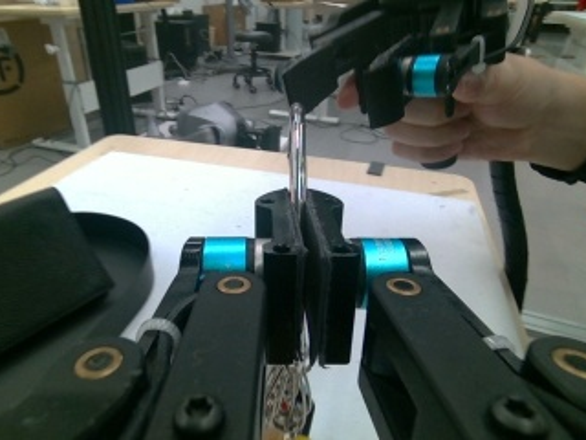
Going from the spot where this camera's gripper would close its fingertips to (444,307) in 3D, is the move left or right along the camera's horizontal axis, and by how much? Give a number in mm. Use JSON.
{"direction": "right", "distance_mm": 26}

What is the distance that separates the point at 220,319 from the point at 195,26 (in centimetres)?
392.3

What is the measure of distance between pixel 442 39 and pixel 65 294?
0.948ft

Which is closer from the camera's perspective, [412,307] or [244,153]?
[412,307]

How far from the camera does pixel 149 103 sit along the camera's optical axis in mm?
2612

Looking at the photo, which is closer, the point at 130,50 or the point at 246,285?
the point at 246,285

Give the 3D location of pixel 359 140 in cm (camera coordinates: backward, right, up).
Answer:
(-238.3, 38.7, 47.0)

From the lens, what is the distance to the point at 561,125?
0.269 m

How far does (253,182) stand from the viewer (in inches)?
19.68

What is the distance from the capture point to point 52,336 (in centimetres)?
27.3

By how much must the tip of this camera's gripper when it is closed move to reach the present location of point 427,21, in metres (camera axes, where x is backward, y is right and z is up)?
(-0.091, 0.067, 0.107)

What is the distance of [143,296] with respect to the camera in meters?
0.305

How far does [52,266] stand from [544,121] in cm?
35.3

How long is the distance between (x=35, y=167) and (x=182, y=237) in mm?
1934

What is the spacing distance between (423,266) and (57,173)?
0.552 metres

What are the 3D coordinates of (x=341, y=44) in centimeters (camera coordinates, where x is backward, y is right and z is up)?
(-20.0, 2.4, 8.7)

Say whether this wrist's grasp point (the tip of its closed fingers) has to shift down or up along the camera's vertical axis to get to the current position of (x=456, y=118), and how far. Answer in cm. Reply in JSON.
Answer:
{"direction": "up", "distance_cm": 6.8}

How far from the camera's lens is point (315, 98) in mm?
197

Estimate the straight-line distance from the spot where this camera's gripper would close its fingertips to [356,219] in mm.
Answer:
329

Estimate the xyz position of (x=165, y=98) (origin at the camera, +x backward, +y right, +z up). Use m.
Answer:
(-2.786, -0.918, 0.876)

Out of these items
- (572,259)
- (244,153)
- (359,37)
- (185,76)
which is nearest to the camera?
(359,37)

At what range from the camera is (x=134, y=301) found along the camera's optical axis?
291 mm

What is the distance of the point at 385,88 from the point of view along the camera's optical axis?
15.0 cm

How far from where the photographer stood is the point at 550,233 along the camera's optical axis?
5.516 ft

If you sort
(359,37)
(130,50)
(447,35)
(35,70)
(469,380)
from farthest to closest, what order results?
1. (130,50)
2. (35,70)
3. (359,37)
4. (447,35)
5. (469,380)

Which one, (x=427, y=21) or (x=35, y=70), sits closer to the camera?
(x=427, y=21)

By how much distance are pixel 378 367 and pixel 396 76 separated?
108 millimetres
